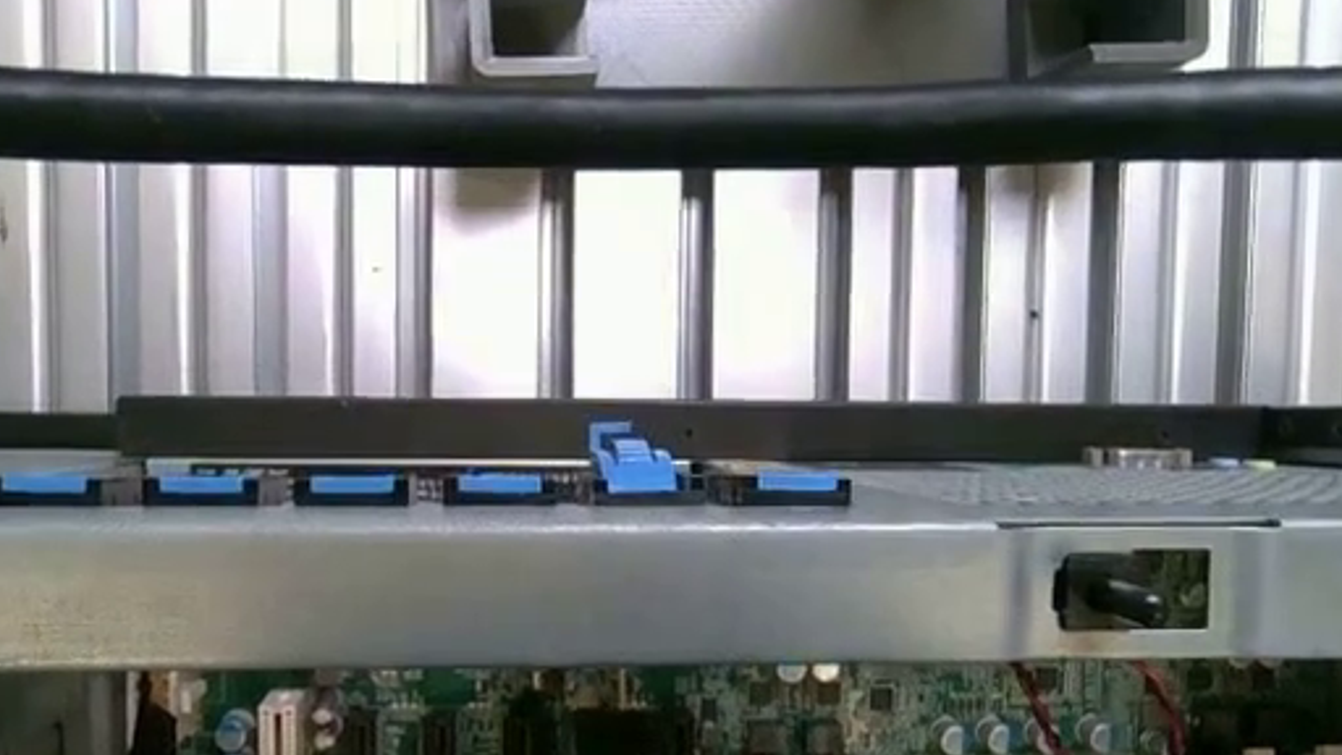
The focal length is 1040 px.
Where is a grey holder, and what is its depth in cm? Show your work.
Location: (1120, 3)
Opposite edges: (1008, 9), (1207, 3)
Size in pixels = √((1207 − 1008)² + (9 − 3)²) = 199 px
Physical size ≈ 4.8 cm
Distance from the camera = focal length × physical size / size in pixels = 1040 × 4.8 / 199 = 25.1 cm
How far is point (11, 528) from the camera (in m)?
0.115
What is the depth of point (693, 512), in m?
0.131
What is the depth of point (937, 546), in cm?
12.0
